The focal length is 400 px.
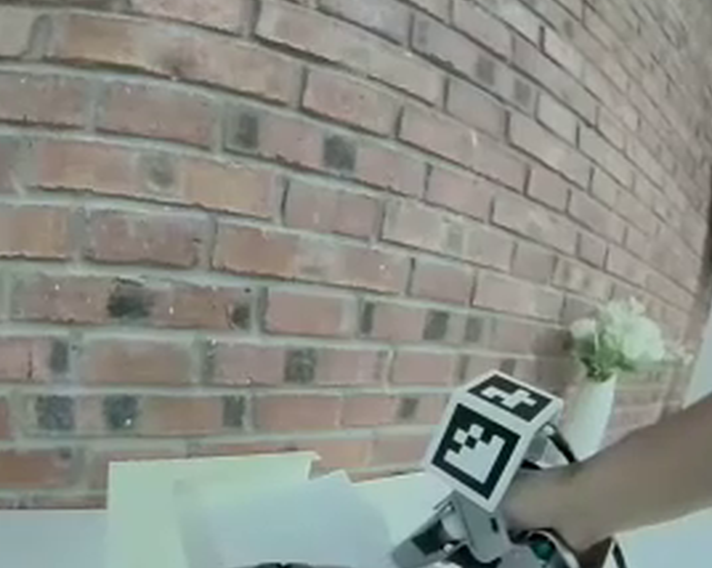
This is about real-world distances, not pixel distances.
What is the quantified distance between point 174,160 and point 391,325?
31.5cm

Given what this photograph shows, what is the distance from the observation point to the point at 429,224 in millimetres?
523

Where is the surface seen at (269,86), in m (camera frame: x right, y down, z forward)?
(-0.081, -0.203, 0.396)

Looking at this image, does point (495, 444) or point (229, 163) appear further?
point (229, 163)

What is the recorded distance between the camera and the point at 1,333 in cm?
28.1

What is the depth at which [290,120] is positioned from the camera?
16.22 inches

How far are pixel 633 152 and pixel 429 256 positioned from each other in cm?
62.2

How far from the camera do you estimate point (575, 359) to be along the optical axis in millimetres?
770

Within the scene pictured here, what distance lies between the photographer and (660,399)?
3.773 ft

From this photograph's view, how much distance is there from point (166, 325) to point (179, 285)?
4.2 cm

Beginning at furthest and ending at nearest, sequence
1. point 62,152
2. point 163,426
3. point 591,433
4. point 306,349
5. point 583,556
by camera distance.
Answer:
1. point 591,433
2. point 306,349
3. point 163,426
4. point 62,152
5. point 583,556

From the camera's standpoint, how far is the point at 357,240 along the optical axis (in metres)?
0.471

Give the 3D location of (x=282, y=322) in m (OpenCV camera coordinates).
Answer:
(-0.079, 0.041, 0.432)

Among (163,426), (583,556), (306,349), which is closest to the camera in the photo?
(583,556)

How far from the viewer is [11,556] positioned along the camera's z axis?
8.96 inches

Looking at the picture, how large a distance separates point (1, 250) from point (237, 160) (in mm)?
237

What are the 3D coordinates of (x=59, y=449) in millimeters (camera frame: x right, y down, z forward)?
(-298, 157, 312)

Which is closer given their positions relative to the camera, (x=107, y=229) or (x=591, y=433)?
(x=107, y=229)

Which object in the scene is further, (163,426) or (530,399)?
(163,426)

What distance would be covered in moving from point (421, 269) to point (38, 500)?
52.8 cm

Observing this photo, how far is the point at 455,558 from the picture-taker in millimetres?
284

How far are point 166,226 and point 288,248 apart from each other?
127mm

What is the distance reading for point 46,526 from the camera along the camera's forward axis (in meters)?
0.280
